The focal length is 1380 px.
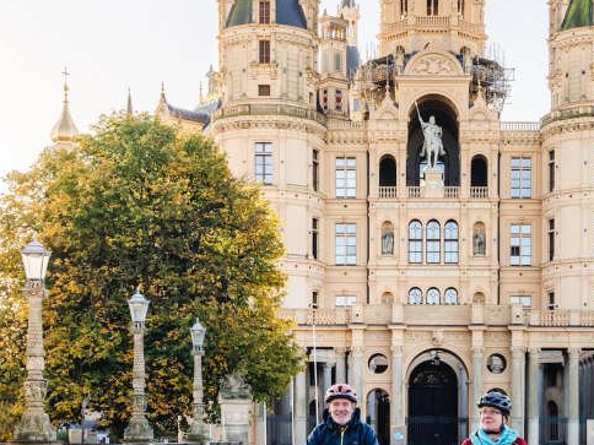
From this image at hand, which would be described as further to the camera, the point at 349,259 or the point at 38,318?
the point at 349,259

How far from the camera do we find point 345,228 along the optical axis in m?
78.2

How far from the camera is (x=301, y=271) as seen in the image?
7400 centimetres

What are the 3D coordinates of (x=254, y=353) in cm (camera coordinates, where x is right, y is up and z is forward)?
(-126, -395, 4163)

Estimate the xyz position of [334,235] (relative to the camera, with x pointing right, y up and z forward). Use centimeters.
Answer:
(215, -77, 7836)

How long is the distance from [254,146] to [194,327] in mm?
38704

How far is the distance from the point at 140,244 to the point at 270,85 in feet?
118

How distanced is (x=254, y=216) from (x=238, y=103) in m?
31.7

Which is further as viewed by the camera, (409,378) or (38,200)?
(409,378)

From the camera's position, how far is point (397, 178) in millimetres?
78362

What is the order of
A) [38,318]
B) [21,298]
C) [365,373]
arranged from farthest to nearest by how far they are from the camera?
1. [365,373]
2. [21,298]
3. [38,318]

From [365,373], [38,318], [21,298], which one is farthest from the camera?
[365,373]

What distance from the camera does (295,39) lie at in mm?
74684

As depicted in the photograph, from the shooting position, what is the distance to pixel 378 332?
70.5 metres

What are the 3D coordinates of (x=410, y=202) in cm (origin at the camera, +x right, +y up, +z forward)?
(640, 111, 7748)

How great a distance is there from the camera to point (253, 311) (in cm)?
4235

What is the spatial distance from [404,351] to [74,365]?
112 feet

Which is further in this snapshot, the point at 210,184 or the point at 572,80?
the point at 572,80

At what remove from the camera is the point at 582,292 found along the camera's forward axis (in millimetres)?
73361

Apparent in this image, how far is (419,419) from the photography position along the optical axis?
7772 centimetres

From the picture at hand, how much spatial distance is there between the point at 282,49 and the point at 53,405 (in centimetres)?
3928

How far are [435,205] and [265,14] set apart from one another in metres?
14.2

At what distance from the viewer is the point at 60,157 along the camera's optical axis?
42.8 meters
